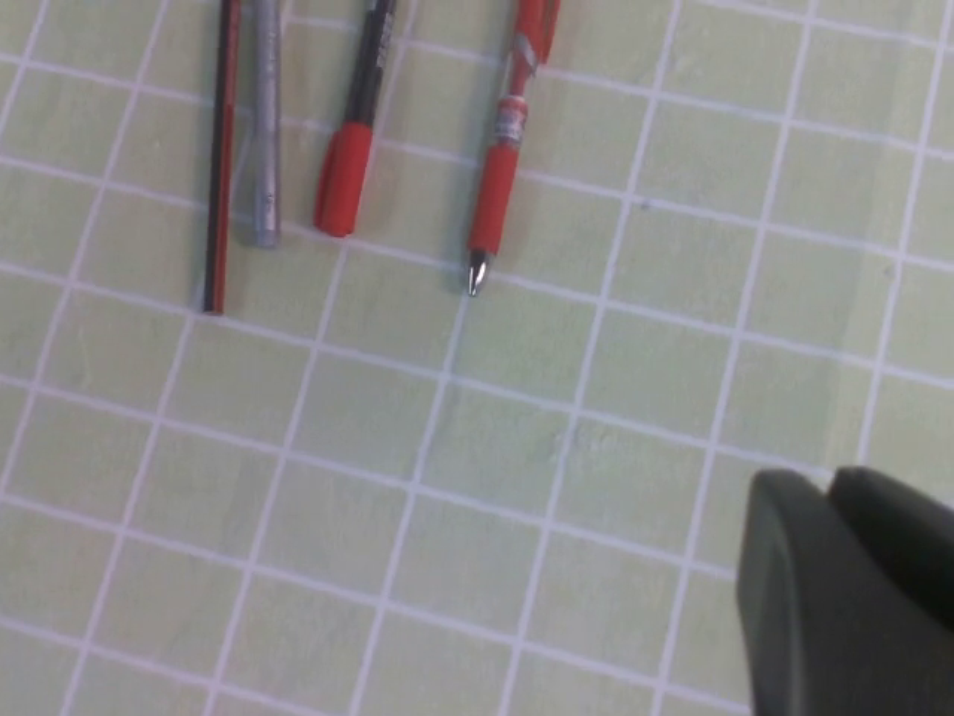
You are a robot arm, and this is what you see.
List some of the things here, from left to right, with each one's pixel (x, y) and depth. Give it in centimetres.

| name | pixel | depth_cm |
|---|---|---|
| grey pen | [263, 44] | 34.0 |
| black marker red cap | [342, 179] | 32.4 |
| red pen | [535, 21] | 33.0 |

